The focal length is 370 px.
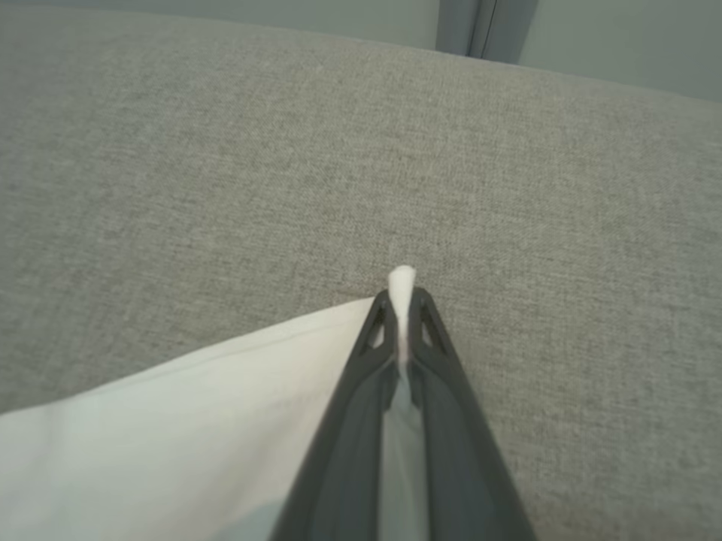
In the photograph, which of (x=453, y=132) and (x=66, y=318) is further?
(x=453, y=132)

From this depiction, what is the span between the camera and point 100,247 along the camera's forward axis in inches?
4.77

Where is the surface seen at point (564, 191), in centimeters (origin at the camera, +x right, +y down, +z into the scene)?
(7.1, -2.8, 12.5)

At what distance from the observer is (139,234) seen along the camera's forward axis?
12.2 cm

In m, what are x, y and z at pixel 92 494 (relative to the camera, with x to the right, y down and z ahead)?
(-0.064, 0.054, 0.090)

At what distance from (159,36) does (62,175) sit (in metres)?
0.081

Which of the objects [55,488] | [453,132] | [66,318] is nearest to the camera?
[55,488]

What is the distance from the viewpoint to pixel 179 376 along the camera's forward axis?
0.338 feet

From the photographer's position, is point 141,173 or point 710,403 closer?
point 710,403

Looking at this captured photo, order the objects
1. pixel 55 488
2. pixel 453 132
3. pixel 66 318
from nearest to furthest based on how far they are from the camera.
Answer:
pixel 55 488, pixel 66 318, pixel 453 132

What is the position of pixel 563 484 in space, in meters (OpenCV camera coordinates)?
(0.051, 0.055, 0.090)

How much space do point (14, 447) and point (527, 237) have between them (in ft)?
0.508

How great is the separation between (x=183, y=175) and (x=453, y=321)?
0.104 meters

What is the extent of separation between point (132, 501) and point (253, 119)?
0.125 m

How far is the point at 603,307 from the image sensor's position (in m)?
0.107

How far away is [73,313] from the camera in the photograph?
113 mm

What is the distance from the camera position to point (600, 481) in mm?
89

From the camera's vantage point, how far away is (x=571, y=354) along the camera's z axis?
0.102 meters

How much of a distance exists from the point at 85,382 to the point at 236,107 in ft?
0.349

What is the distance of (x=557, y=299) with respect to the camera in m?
0.109

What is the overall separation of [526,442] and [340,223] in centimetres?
8.3

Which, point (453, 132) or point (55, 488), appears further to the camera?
point (453, 132)

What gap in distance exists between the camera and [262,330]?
0.355ft
